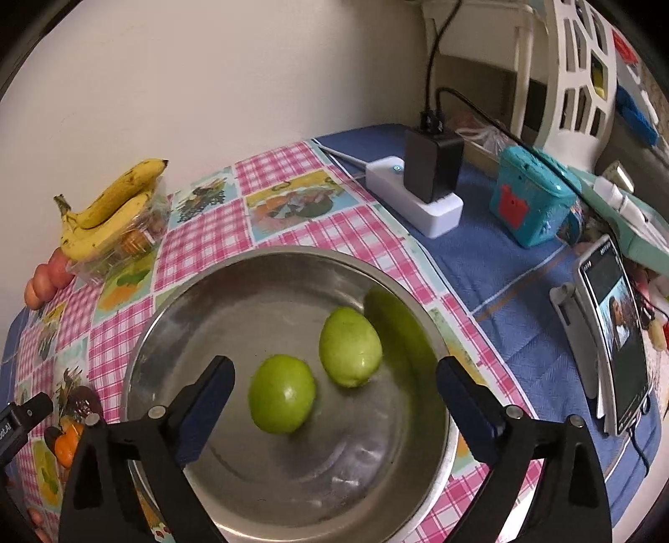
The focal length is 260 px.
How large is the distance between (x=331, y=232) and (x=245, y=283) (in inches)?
3.63

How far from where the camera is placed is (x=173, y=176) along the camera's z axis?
357mm

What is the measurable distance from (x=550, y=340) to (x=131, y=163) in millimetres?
605

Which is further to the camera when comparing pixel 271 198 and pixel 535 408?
pixel 271 198

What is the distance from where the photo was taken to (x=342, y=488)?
0.125 metres

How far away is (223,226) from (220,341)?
145 millimetres

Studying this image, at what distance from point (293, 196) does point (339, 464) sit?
0.915ft

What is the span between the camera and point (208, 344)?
0.630ft

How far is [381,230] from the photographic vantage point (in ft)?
0.759

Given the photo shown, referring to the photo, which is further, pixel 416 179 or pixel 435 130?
pixel 416 179

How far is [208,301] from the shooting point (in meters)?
0.199

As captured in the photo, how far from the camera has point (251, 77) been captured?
29.2 centimetres

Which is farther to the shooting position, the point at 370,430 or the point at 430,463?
the point at 370,430

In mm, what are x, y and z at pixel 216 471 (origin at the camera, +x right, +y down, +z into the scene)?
(-83, 131, 133)

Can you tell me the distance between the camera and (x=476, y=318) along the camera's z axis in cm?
17.8

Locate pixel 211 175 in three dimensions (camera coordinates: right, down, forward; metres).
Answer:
(-0.211, -0.193, 0.377)

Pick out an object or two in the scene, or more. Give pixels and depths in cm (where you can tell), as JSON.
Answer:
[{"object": "steel bowl", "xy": [234, 309], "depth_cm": 20.5}, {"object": "stand", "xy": [580, 342]}, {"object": "teal box", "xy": [531, 201], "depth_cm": 17.8}, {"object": "black charger", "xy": [422, 188], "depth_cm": 21.5}]

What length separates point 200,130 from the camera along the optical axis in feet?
1.058
